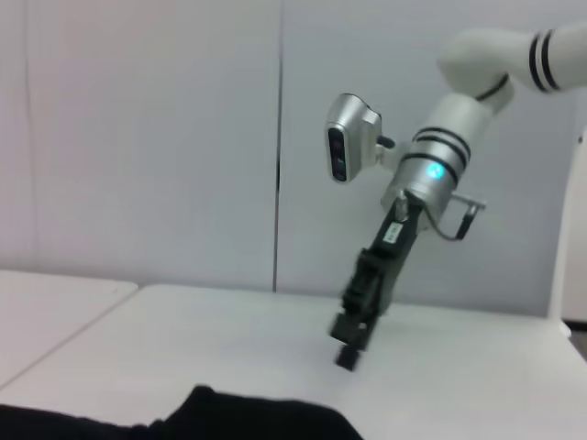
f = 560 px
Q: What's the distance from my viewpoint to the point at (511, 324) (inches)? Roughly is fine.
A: roughly 29 inches
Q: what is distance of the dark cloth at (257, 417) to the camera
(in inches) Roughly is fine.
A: roughly 19 inches
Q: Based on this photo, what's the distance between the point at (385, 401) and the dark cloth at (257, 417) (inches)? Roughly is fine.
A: roughly 5 inches
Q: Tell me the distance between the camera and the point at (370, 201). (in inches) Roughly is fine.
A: roughly 32 inches
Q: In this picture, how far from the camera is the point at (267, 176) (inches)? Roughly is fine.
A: roughly 32 inches
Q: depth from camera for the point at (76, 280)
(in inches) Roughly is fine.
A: roughly 34 inches
